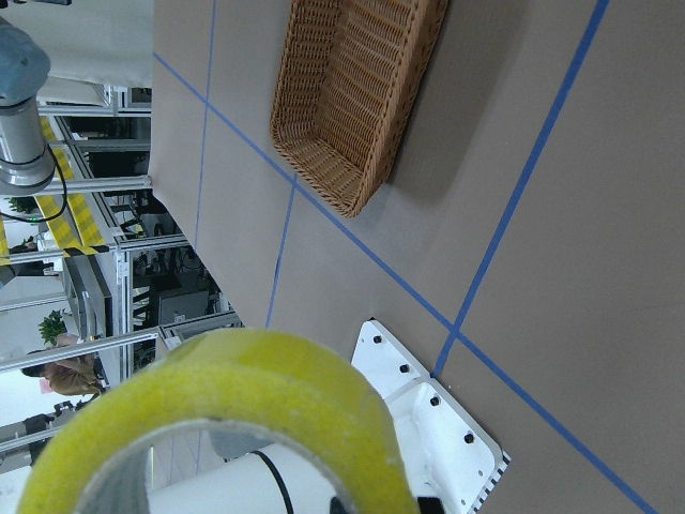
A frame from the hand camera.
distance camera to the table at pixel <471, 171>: 54.2 cm.
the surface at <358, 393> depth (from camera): 13.9 cm.
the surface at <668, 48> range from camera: 37.3 cm.
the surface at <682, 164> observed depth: 37.8 cm.
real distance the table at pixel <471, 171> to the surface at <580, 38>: 16.4 cm.
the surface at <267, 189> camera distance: 93.5 cm.
